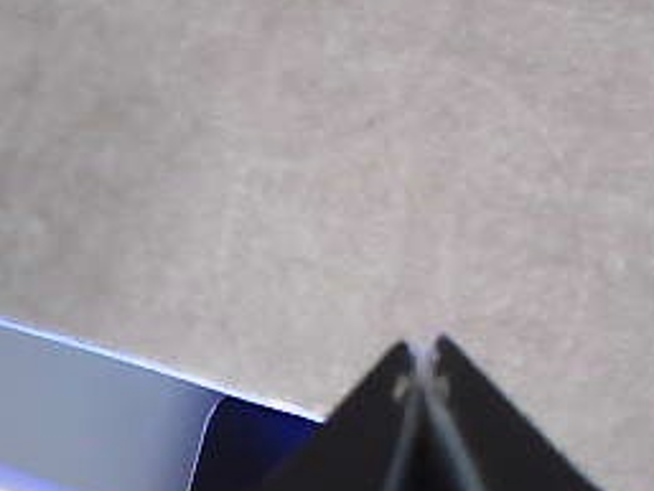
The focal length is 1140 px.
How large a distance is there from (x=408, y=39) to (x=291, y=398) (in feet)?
0.386

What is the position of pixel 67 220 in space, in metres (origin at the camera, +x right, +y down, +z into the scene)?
(-0.088, -0.009, 0.400)

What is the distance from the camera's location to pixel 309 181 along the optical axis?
365mm

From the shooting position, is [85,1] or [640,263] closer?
[640,263]

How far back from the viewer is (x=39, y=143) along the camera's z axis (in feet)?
1.333

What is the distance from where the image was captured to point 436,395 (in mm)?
116

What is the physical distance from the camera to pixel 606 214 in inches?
12.80

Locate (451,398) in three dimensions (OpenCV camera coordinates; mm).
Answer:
(12, 15, 114)

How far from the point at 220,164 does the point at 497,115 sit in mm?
95

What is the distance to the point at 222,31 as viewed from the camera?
37.9 cm

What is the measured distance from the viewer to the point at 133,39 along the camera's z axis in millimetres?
393

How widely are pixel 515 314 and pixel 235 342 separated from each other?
0.092 m

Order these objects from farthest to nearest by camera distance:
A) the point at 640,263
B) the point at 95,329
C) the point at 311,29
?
1. the point at 95,329
2. the point at 311,29
3. the point at 640,263

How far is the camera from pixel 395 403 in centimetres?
11.4

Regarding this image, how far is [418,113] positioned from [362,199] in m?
0.032

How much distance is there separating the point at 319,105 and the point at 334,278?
0.181 feet

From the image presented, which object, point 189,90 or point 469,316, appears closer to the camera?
point 469,316

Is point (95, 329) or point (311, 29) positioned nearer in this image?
point (311, 29)

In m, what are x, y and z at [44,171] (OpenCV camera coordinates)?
(-0.097, -0.026, 0.405)

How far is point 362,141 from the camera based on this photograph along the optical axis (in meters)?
0.358

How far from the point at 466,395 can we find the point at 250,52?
0.274 meters

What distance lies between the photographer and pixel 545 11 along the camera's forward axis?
0.335m

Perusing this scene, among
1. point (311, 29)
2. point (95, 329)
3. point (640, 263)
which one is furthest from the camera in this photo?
point (95, 329)
